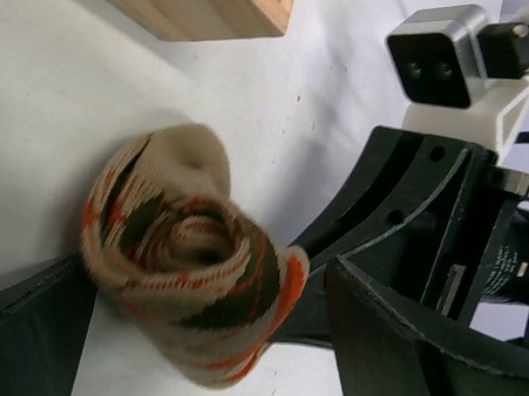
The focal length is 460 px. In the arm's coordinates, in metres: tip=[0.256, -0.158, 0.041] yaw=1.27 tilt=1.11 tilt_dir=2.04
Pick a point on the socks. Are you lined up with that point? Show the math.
Socks: pixel (194, 265)
Spot straight below the gripper: (204, 262)
Gap right in the image ≈ -0.004 m
Gap up in the image ≈ 0.000 m
Image right, in the arm's axes = (cos(yaw), sin(yaw)) = (cos(1.27), sin(1.27)) = (0.296, 0.955)
Image up, in the arm's axes = (-sin(yaw), cos(yaw)) = (-0.955, 0.296)
Move = gap right × image right + gap up × image up = -0.004 × (0.296, 0.955) + 0.000 × (-0.955, 0.296) = (-0.001, -0.004) m
Target = tip + move = (0.256, -0.158) + (-0.001, -0.004) = (0.255, -0.162) m
Distance to move = √((-0.001)² + (-0.004)²) = 0.004 m
Lined up (within 0.02 m)? 0.004 < 0.02, so yes
